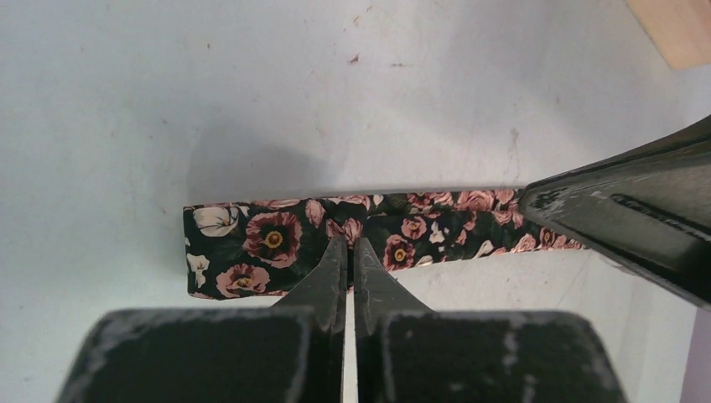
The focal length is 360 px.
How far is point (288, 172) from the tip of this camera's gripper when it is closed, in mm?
53

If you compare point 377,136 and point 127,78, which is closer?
point 127,78

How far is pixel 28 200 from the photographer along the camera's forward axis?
12.4 centimetres

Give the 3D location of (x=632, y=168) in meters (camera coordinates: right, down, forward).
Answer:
(0.108, -0.013, 0.140)

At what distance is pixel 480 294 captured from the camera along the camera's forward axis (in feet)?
0.892

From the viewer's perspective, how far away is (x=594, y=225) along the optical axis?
15.1 cm

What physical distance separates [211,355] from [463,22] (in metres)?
0.259

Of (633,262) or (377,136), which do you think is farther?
(377,136)

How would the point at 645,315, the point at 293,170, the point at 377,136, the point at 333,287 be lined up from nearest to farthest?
the point at 333,287 → the point at 293,170 → the point at 377,136 → the point at 645,315

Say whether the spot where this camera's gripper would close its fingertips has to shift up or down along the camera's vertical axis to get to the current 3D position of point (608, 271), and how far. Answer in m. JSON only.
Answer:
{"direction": "down", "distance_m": 0.060}

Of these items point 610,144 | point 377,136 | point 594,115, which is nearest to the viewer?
point 377,136

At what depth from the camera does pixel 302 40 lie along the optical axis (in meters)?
0.176

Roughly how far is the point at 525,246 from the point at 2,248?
0.296m

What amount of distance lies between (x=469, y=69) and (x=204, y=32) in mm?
171

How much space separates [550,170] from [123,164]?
12.34 inches

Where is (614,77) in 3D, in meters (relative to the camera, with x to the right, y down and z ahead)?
(0.266, -0.129, 0.369)

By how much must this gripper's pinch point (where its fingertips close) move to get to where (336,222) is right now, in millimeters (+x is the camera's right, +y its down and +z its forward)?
(-8, -8, 30)

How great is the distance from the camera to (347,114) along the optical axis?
0.193 m

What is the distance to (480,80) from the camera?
252 mm

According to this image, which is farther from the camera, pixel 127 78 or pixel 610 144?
pixel 610 144

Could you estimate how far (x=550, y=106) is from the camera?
30.5cm

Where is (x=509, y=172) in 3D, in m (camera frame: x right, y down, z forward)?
(0.118, -0.023, 0.279)

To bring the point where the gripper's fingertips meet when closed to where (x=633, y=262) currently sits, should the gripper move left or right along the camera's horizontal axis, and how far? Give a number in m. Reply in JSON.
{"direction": "right", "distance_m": 0.116}

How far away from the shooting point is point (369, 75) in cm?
19.9

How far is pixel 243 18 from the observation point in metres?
0.159

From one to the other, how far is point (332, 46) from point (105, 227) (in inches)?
5.19

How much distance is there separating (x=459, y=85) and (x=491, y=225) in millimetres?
98
